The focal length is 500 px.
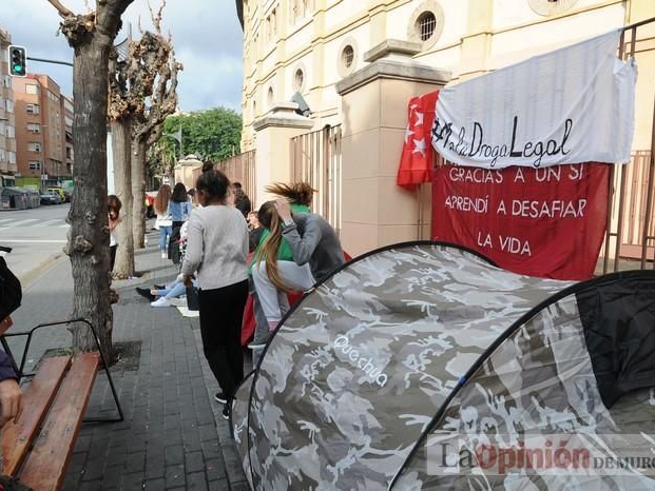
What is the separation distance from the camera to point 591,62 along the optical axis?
134 inches

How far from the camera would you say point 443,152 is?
476cm

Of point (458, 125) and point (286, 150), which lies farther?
point (286, 150)

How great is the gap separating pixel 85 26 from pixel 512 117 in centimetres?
392

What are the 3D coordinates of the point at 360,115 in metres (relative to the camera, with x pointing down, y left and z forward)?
(-1.46, -0.37, 5.56)

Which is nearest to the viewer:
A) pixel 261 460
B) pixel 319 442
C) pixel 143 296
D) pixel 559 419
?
pixel 559 419

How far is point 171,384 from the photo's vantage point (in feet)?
14.8

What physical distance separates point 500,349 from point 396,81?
4.00m

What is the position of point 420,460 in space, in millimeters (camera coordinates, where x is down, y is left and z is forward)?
(697, -300, 1601)

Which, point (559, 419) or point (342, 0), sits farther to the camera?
point (342, 0)

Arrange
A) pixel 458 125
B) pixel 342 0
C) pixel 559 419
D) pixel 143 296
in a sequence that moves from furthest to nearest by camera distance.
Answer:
pixel 342 0, pixel 143 296, pixel 458 125, pixel 559 419

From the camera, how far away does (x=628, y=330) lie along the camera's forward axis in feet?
5.43

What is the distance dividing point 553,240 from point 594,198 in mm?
432

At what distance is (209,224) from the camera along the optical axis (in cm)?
365

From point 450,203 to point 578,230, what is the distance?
1396 millimetres

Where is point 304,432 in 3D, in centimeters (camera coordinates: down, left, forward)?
(80, 10, 212)

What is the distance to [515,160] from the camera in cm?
403

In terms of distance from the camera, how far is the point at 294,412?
2217mm

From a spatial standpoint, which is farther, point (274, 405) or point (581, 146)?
point (581, 146)

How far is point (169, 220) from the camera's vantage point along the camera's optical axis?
11387 mm

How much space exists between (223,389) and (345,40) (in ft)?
70.4

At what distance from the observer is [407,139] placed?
5.13m

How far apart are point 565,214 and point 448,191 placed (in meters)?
1.33
